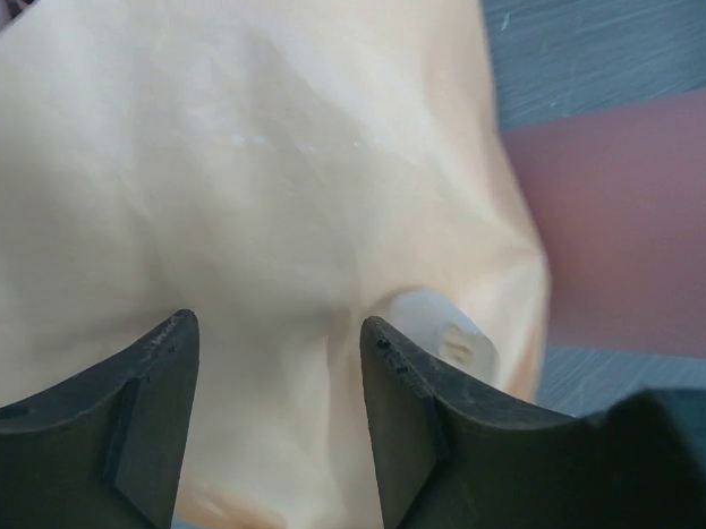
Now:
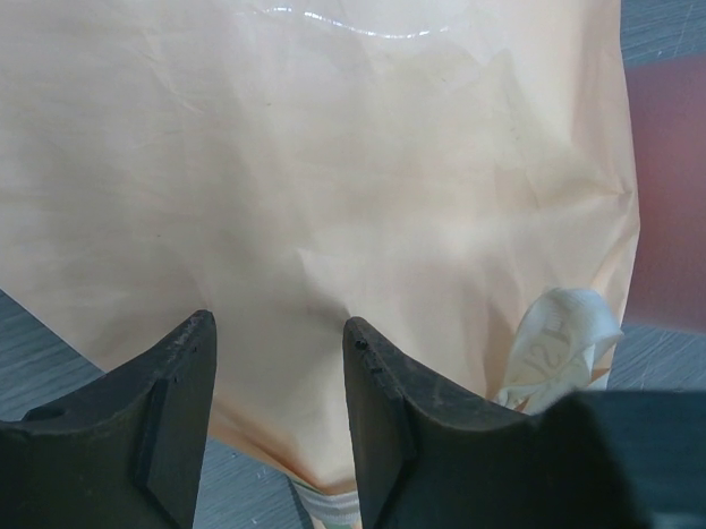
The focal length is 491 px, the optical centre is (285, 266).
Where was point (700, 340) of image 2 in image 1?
[626, 350]
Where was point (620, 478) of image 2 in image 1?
on the gripper
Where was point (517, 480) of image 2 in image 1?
on the gripper
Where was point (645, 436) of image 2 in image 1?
on the gripper
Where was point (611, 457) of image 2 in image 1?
on the gripper
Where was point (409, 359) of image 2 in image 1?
on the gripper
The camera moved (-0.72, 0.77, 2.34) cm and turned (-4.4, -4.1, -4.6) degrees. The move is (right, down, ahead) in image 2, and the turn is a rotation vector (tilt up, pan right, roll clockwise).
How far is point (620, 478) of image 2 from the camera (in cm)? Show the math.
Match in image 1: it moves with the camera, so can't triangulate
Estimated depth ≈ 3.1 cm
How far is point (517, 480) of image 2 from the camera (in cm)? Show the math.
Match in image 1: it moves with the camera, so can't triangulate
Estimated depth ≈ 4.4 cm
